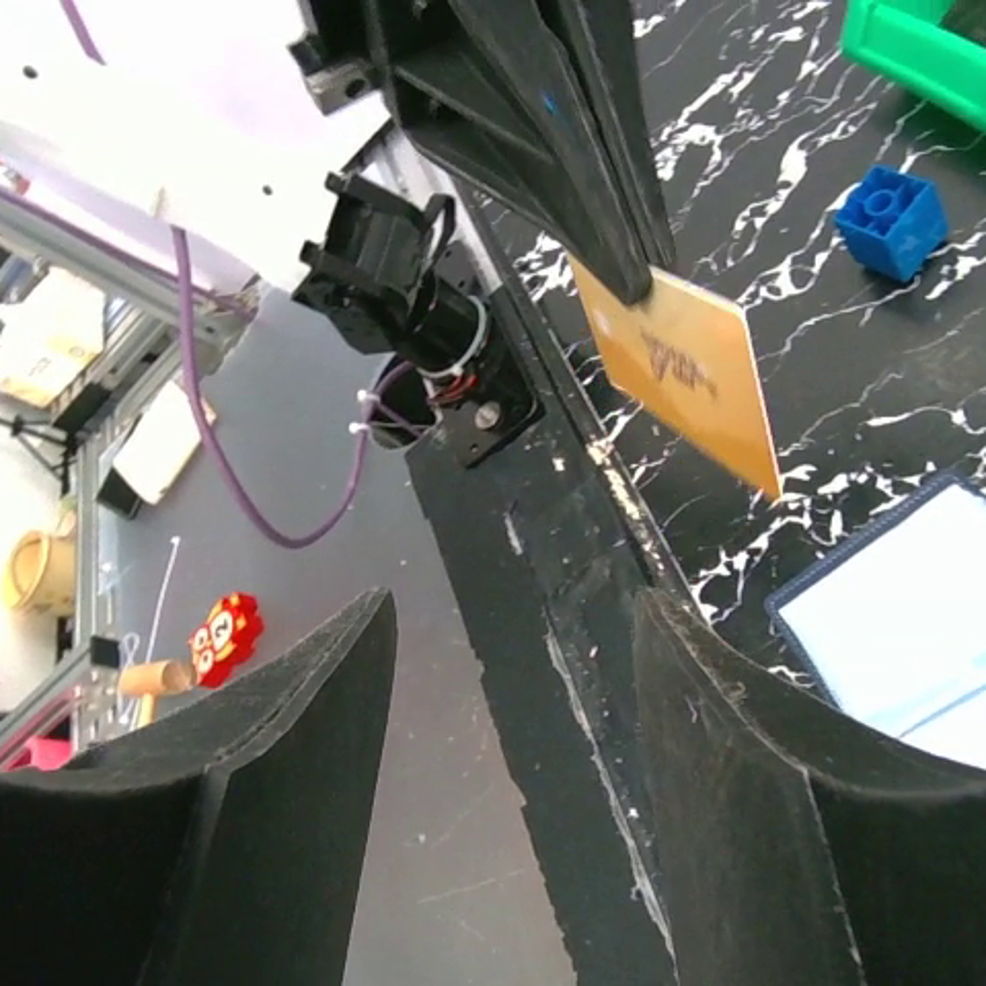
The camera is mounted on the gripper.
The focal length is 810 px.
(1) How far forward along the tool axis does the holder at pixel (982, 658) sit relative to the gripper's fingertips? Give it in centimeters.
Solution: 7.6 centimeters
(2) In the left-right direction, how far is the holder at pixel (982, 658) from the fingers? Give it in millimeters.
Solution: right: 183 millimeters
